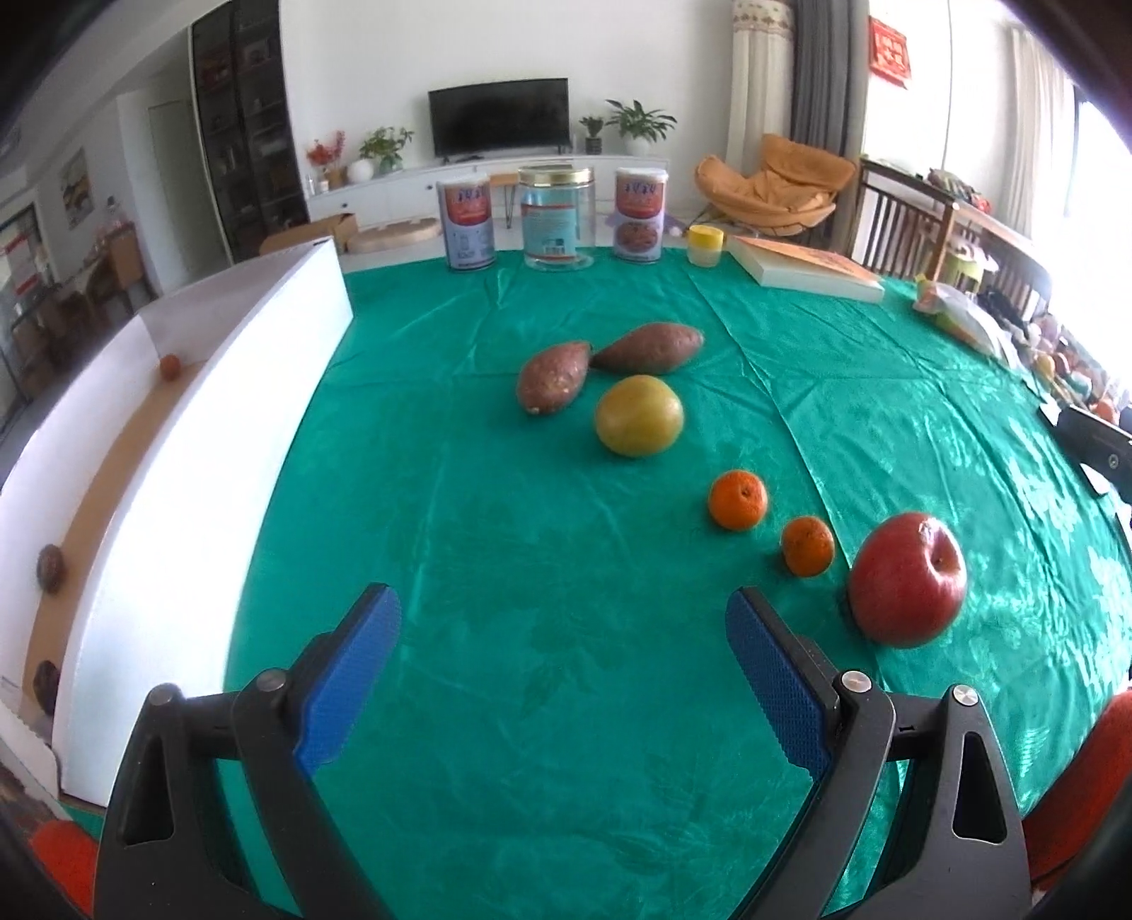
[request] Is pulling the yellow-green fruit at x=638, y=420 to the left in the photo a way to move it away from the red apple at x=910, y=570?
[reply] yes
[request] Relative to the book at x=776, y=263, is steering to the left a move toward or away from it?
[reply] away from
[request] Ranked by vertical place in the image, with rank 1 nearest the top edge, which of the yellow-green fruit at x=638, y=420 or the book has the higher-numbered rank?
[reply] the yellow-green fruit
[request] Does reaching the yellow-green fruit at x=638, y=420 with the camera take a longer move than reaching the red apple?
[reply] yes
[request] Sweeping a sheet leftward across the whole view, which ends up covered last: the yellow-green fruit at x=638, y=420 or the red apple?
[reply] the yellow-green fruit
[request] Would taping a card over the right half of the image leave the book mostly uncovered?
[reply] no
